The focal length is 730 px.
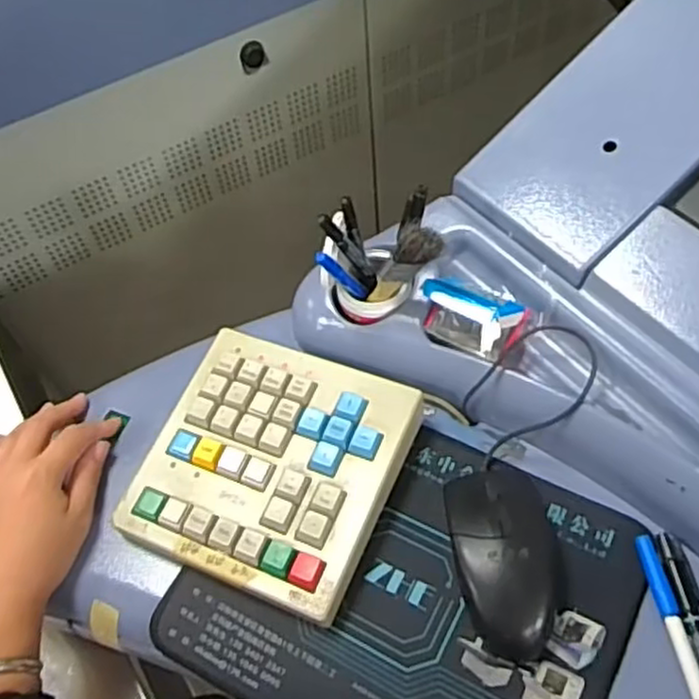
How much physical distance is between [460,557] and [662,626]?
0.121m

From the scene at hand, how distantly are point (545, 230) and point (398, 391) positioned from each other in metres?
0.150

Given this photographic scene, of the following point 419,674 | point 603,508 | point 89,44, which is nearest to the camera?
point 419,674

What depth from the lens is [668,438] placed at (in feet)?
1.431

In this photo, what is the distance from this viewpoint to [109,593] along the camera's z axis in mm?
474

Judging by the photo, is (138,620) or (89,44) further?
(89,44)

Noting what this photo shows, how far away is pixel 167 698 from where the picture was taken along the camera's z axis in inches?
21.73

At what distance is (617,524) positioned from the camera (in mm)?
458

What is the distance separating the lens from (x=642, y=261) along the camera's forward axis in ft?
1.550

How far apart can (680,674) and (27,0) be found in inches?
29.10

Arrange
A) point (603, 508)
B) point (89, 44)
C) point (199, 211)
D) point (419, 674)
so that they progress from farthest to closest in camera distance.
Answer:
point (199, 211) > point (89, 44) > point (603, 508) > point (419, 674)

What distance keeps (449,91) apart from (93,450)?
836mm

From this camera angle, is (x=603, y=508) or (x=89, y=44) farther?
(x=89, y=44)

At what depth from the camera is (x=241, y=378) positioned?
50.8 centimetres

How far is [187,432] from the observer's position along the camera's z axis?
49.7 cm

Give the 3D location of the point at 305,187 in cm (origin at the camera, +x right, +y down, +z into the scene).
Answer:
(-6.6, -24.1, 108.5)

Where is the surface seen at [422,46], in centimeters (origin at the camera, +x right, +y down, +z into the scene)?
(10.2, -42.5, 102.7)

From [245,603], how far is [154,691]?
0.160 metres

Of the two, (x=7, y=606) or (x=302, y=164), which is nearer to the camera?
(x=7, y=606)

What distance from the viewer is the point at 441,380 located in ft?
1.639

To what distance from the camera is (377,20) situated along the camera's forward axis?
959mm

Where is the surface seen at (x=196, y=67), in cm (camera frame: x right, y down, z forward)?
(-17.8, -32.9, 85.1)

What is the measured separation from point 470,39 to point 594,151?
2.108ft
